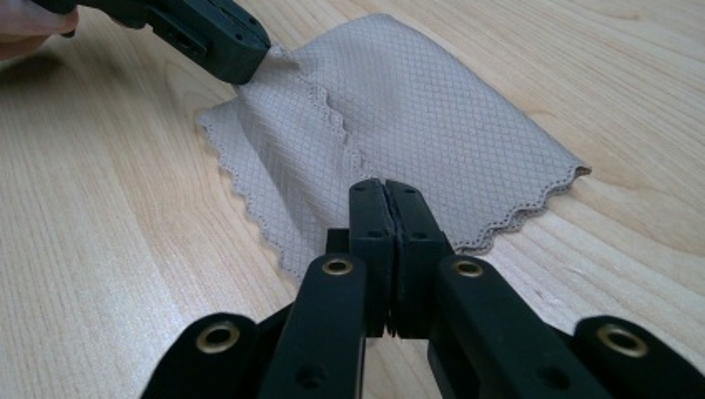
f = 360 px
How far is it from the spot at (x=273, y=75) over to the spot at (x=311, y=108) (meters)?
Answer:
About 0.023 metres
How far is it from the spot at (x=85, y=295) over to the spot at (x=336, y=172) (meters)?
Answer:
About 0.103 metres
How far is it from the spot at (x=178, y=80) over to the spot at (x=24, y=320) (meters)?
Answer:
About 0.125 metres
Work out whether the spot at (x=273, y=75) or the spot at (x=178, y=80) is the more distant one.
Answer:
The spot at (x=178, y=80)
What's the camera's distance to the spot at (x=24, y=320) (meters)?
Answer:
About 0.128 metres
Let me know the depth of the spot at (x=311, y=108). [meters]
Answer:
About 0.153 metres
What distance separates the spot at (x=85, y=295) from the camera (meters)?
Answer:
About 0.132 metres
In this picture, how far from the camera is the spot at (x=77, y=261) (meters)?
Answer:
About 0.139 metres
